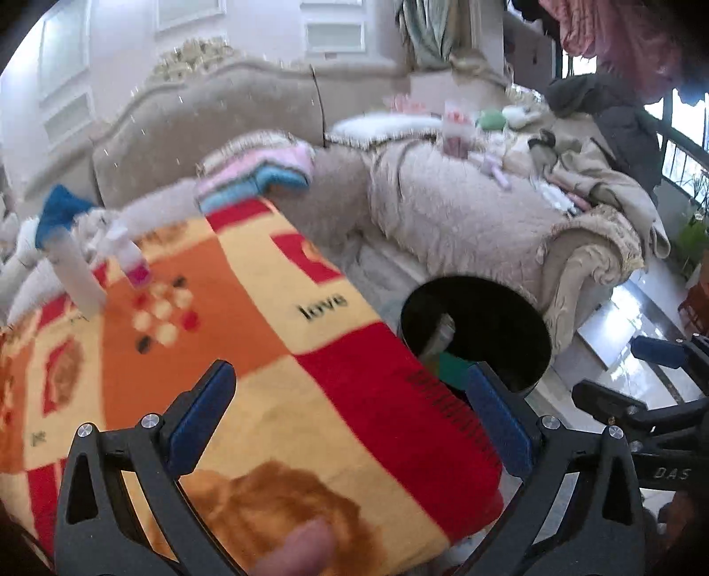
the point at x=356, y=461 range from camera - 18.4 centimeters
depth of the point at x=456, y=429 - 19.9 centimeters
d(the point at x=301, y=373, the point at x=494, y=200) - 77.2 centimeters
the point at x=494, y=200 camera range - 72.6 centimeters
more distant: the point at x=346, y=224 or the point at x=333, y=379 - the point at x=346, y=224
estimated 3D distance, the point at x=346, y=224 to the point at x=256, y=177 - 47.9 centimeters
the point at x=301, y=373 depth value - 24.5 centimeters
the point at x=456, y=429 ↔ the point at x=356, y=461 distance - 8.9 centimeters
